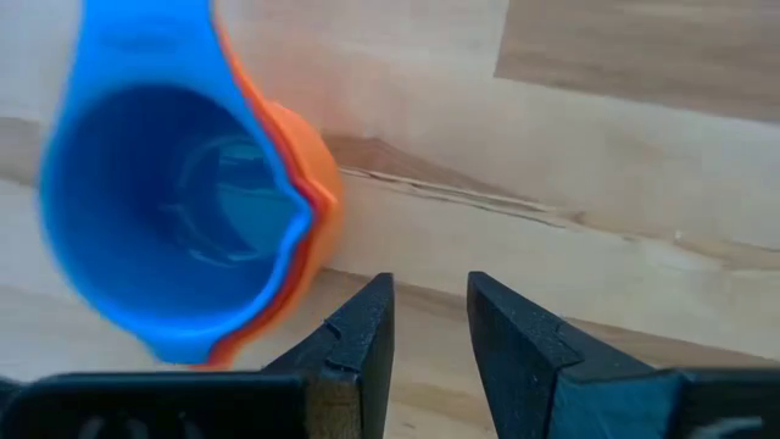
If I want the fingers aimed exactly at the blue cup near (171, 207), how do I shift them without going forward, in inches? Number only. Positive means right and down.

-3.9, -0.2

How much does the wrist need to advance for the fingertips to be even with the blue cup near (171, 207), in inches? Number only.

2.0

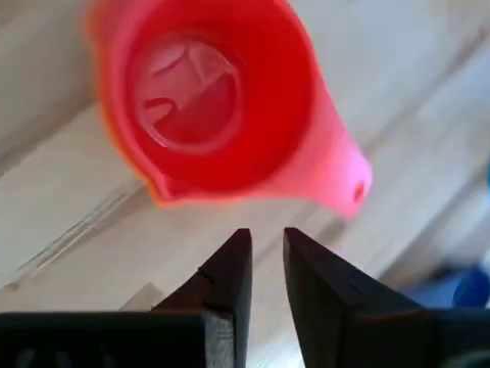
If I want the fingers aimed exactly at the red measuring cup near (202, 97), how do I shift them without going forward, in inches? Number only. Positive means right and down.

-1.1, -1.5

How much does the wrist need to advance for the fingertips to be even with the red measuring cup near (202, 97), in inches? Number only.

2.9

